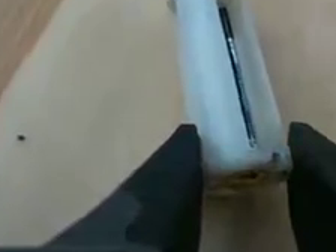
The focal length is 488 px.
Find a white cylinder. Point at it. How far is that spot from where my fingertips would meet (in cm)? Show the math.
Where the fingertips would meet: at (244, 147), depth ≈ 11.0 cm
White cylinder: at (222, 71), depth ≈ 10.7 cm
Forward = object depth − fingertip depth = 10.7 − 11.0 = -0.3 cm
Right of the fingertips ≈ -0.5 cm
Down from the fingertips ≈ -1.7 cm
Total distance = √(forward² + right² + down²) = √((-0.3)² + (-0.5)² + (-1.7)²) = 1.8 cm
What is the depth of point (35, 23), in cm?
12.6
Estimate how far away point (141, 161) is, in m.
0.110
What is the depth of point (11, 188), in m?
0.101
